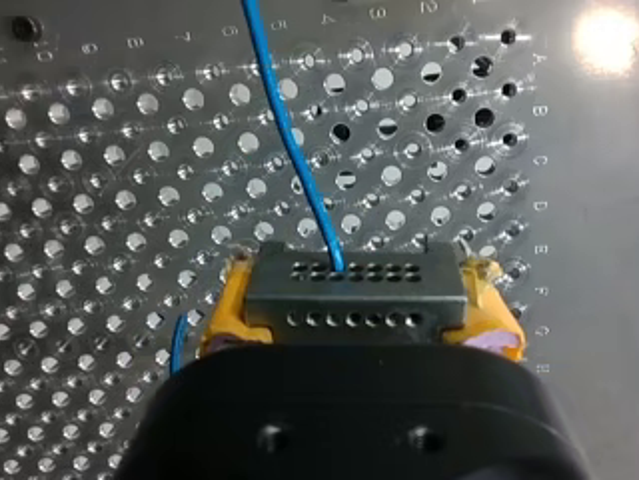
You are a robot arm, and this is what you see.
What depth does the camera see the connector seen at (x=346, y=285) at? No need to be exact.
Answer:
It's about 0.12 meters away.
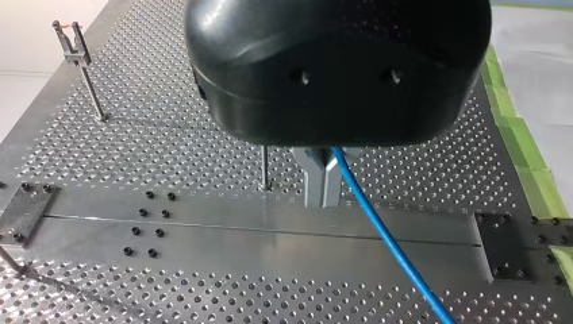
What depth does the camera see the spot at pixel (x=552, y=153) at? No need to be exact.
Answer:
It's about 0.65 meters away.
